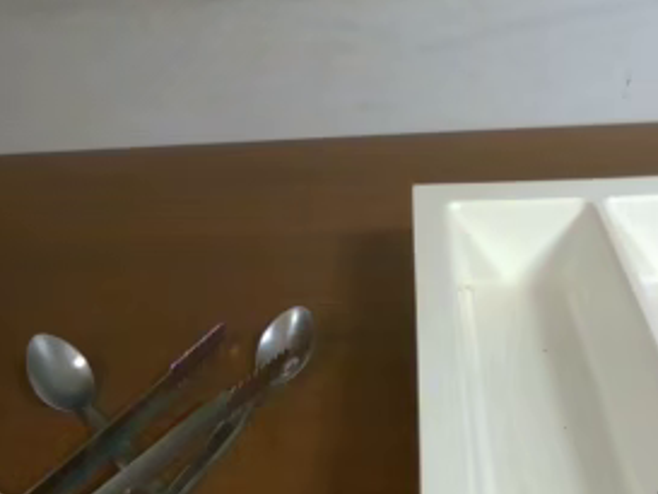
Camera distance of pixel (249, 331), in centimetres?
Roughly 41.1 centimetres from the viewpoint.

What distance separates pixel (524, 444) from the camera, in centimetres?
Estimated at 33.4 centimetres.

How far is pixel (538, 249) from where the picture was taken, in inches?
Roughly 16.4 inches from the viewpoint.

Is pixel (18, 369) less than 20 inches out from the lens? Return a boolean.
True

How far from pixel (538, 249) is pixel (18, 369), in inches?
My estimate is 11.0 inches.

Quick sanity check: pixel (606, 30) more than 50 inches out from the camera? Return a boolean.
False

